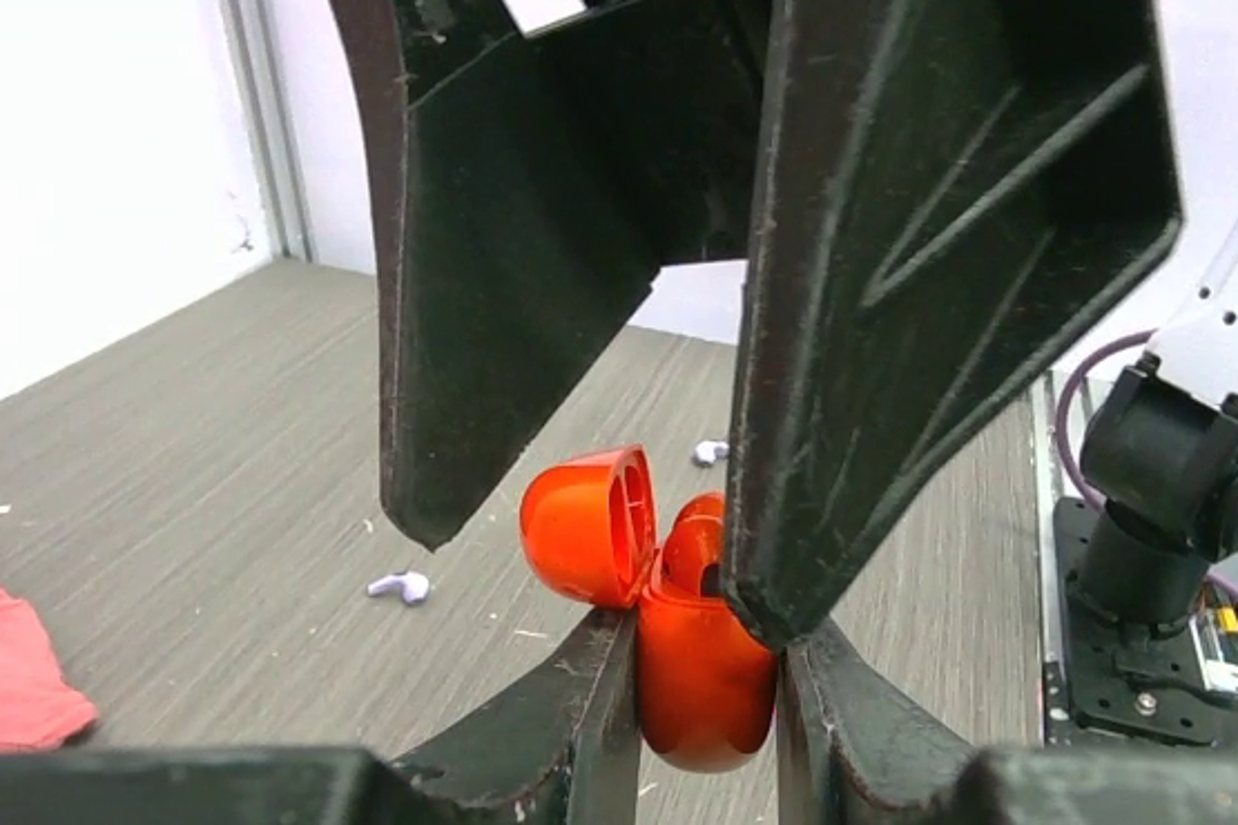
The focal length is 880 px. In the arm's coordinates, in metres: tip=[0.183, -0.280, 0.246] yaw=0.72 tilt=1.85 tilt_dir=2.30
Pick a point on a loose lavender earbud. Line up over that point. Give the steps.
Loose lavender earbud: at (404, 583)
Where the gripper would land: (701, 606)
Error right in the image ≈ -0.154 m
Error up in the image ≈ 0.251 m
Image right, in the arm's axes = (cos(yaw), sin(yaw)) = (cos(0.72), sin(0.72)) = (0.752, 0.659)
Image up, in the arm's axes = (-sin(yaw), cos(yaw)) = (-0.659, 0.752)
Move = error right × image right + error up × image up = -0.154 × (0.752, 0.659) + 0.251 × (-0.659, 0.752) = (-0.281, 0.087) m
Goal = tip + move = (0.183, -0.280) + (-0.281, 0.087) = (-0.098, -0.193) m
Length of the move = √((-0.281)² + 0.087²) = 0.294 m
Lined up before the move (within 0.02 m)? 0.294 ≥ 0.02, so no
